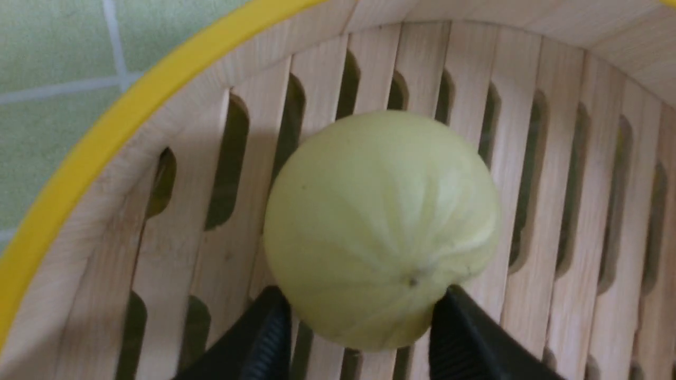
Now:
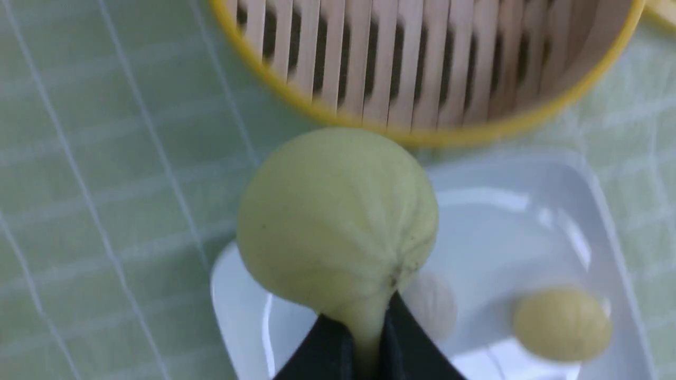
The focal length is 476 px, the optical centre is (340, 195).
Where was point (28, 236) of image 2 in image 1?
out of view
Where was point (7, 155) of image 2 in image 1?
out of view
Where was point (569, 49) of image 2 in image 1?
out of view
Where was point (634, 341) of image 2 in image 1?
out of view
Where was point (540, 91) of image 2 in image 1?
out of view
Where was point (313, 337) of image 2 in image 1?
on the gripper
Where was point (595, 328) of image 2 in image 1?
out of view
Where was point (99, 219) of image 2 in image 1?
out of view
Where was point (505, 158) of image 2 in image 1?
out of view
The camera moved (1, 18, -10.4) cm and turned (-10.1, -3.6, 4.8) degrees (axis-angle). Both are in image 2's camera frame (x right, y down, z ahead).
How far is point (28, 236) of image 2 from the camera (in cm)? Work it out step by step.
Match in image 1: out of view, so can't triangulate
Depth by eye ≈ 26.7 cm
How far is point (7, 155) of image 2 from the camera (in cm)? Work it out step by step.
Match in image 1: out of view, so can't triangulate
Depth by eye ≈ 26.2 cm
